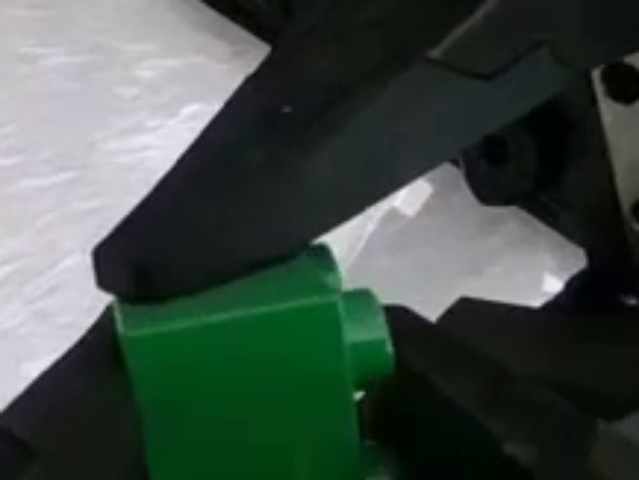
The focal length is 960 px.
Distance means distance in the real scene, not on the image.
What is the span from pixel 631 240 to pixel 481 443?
3.68 inches

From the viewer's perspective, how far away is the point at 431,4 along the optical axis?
4.49 inches

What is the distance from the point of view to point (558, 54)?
0.377 ft

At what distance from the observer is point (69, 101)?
42.3 centimetres

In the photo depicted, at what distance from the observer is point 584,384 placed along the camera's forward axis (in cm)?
13.7

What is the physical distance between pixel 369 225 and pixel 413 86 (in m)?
0.35

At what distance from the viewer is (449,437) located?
3.20 inches

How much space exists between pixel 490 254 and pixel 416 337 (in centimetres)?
40.3

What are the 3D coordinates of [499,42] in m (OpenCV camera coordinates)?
(0.020, -0.022, 0.112)

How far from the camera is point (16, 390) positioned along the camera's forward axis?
0.30m

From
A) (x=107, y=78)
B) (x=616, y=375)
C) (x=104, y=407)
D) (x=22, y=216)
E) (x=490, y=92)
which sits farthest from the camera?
(x=107, y=78)

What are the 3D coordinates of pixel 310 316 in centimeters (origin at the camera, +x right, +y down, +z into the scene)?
(-0.1, 0.7, 8.7)

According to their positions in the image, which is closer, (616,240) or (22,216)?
(616,240)

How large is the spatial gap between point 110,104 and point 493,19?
0.35 m

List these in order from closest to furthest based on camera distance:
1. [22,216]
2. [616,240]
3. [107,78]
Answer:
[616,240] → [22,216] → [107,78]

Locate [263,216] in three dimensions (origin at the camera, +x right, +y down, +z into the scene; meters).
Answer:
(-0.006, -0.002, 0.099)

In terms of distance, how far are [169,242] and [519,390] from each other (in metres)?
0.04

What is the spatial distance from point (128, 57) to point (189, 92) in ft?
0.12

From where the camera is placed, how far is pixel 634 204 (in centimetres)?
15.8

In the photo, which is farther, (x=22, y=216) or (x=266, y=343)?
(x=22, y=216)

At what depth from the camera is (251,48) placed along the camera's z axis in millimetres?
538

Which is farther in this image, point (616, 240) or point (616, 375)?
point (616, 240)

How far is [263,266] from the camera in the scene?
9.8cm
